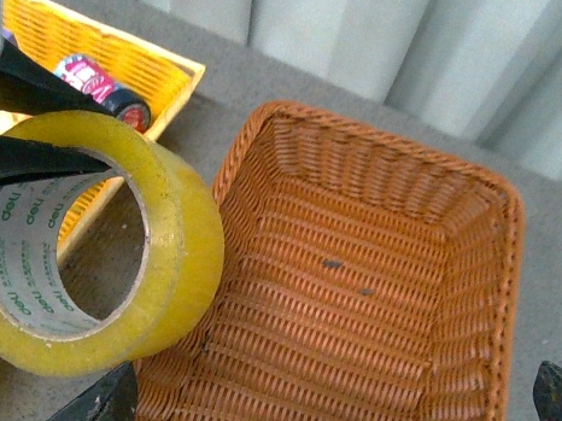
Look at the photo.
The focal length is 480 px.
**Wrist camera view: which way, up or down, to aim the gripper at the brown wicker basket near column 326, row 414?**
Down

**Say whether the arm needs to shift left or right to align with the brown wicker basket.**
Right

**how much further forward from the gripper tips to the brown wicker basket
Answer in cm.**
16.9 centimeters

